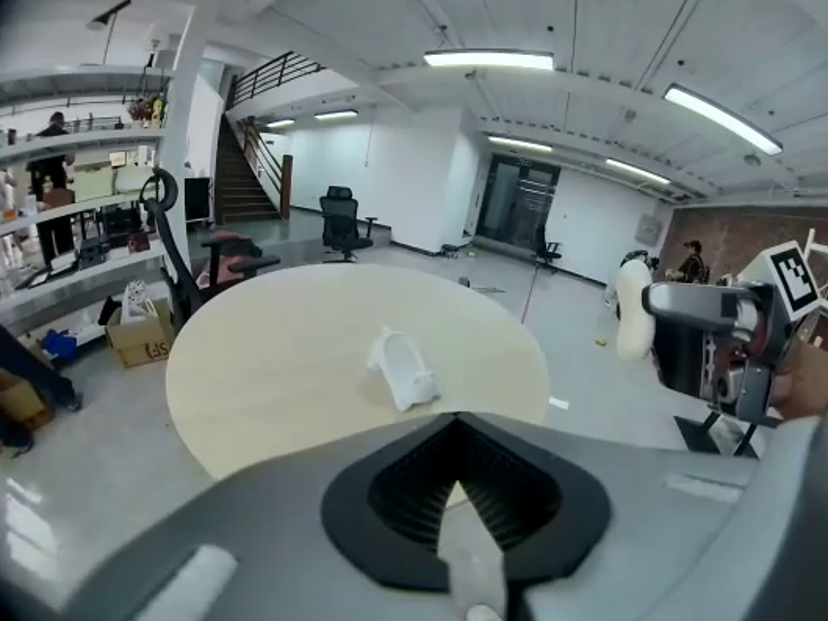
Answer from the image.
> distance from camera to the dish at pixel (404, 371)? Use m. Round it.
0.40 m
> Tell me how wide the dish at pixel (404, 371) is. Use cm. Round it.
8 cm
